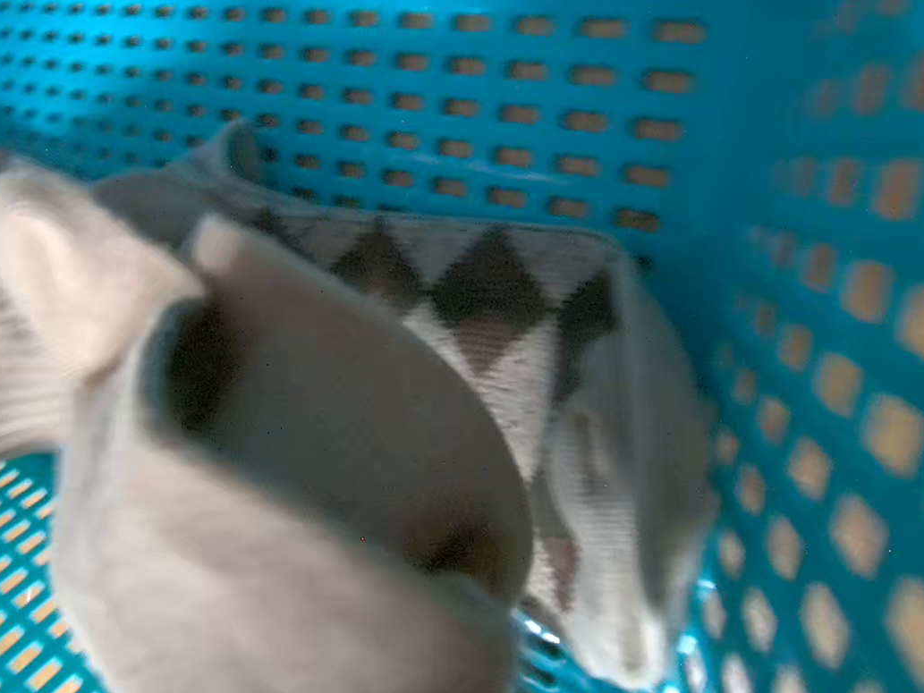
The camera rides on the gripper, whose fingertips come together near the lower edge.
[request] would 0.03 m of forward travel leave the gripper short of the tan argyle sock at (x=491, y=314)
Yes or no?
[reply] Yes.
[request] To grab the tan argyle sock at (x=491, y=314), do I steer left or right? Tell me briefly.
[reply] The answer is right.
